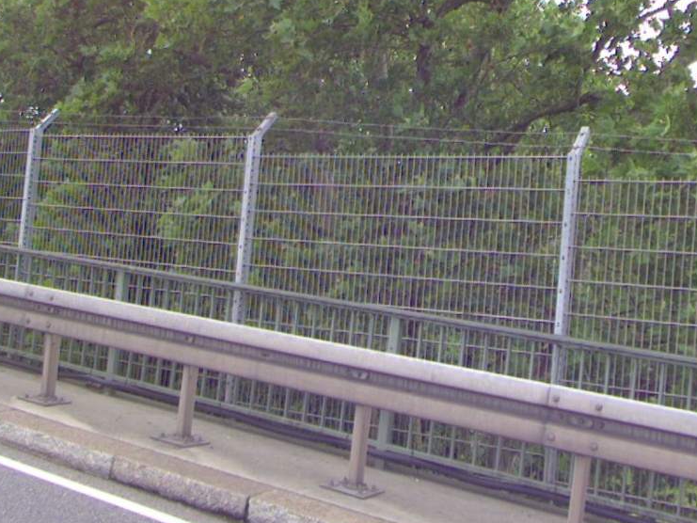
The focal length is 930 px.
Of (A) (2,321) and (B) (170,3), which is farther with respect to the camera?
(B) (170,3)

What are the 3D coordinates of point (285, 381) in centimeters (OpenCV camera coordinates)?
(-38, 69, 558)

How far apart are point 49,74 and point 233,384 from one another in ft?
25.8

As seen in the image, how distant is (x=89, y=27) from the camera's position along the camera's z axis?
1188 cm

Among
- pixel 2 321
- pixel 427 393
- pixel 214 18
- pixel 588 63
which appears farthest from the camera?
pixel 214 18

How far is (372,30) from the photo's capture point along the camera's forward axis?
741cm

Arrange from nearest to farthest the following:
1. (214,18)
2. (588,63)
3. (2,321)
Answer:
1. (2,321)
2. (588,63)
3. (214,18)

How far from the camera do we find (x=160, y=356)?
6.07 meters

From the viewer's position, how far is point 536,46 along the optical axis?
23.0 feet

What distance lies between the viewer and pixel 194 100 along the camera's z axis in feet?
61.2

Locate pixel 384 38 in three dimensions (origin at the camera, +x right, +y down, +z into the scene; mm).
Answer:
(295, -1777, 7636)

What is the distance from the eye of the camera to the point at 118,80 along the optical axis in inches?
440

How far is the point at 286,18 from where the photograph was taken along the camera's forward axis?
7.32 m

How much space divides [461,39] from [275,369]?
3022 mm

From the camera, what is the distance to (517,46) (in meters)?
6.93

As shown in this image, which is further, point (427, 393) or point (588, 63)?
point (588, 63)

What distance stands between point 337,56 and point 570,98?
7.66 feet

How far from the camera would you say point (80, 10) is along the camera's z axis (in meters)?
12.1

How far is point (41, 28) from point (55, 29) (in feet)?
3.53

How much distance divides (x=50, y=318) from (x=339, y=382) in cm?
249

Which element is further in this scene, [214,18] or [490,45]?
[214,18]

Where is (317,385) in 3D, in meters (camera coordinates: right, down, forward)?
(-0.18, 0.69, 5.42)

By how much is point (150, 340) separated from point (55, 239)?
210 inches
